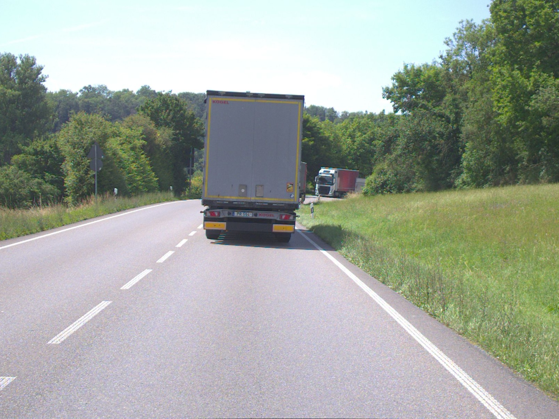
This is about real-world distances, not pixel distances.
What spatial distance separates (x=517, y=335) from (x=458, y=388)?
2.53m

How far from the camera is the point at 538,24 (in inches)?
2970

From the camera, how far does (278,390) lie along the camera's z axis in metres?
8.85

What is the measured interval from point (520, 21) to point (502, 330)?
6668 centimetres

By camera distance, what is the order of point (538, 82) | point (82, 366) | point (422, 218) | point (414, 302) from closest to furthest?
point (82, 366) → point (414, 302) → point (422, 218) → point (538, 82)

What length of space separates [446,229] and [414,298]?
1894cm

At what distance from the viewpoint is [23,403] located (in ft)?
26.7

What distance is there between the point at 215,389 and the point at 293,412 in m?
0.99

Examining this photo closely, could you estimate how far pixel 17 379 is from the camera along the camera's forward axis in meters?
9.08

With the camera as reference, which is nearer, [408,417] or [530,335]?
[408,417]

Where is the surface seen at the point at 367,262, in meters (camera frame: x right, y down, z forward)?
(1.78, 1.08, 24.25)

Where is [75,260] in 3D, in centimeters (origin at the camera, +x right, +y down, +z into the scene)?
(-369, 92, 2175)

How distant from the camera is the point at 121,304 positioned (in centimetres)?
1462

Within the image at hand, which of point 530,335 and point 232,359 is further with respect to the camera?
point 530,335

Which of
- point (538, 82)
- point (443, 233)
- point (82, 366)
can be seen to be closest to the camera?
point (82, 366)

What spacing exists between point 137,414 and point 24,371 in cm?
189

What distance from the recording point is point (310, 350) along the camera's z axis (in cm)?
1099

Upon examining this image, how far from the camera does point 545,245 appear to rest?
25.4 m

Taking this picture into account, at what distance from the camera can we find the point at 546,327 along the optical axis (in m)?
12.3

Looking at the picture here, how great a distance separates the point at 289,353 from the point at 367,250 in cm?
1584

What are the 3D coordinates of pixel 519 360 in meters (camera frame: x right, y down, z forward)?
(2.09, 1.31, 10.40)

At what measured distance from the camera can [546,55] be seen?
252ft

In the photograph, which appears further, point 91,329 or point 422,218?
point 422,218
